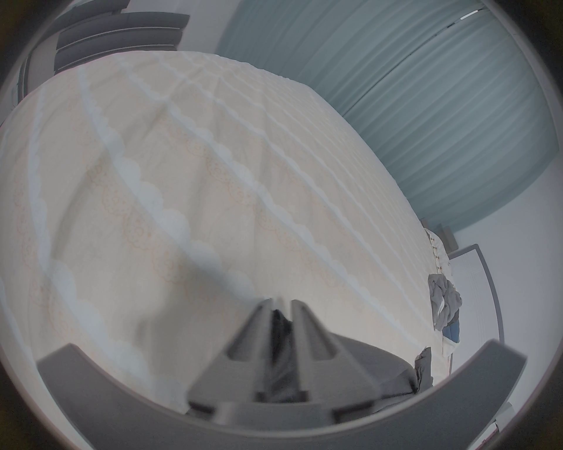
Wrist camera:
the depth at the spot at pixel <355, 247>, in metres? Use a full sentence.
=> In this image, the depth of the spot at pixel <355, 247> is roughly 0.20 m.
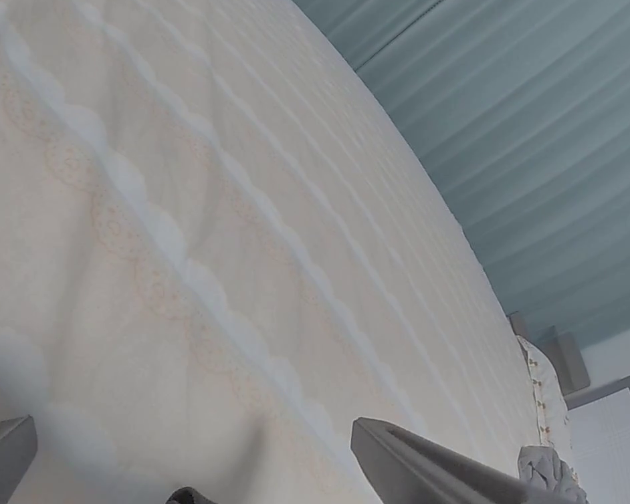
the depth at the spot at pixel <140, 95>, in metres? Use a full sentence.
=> In this image, the depth of the spot at pixel <140, 95> is roughly 0.16 m.
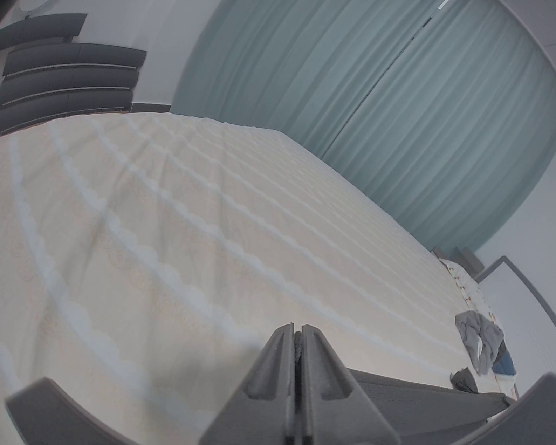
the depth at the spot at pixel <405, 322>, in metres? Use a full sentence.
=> In this image, the depth of the spot at pixel <405, 322> is roughly 0.26 m.
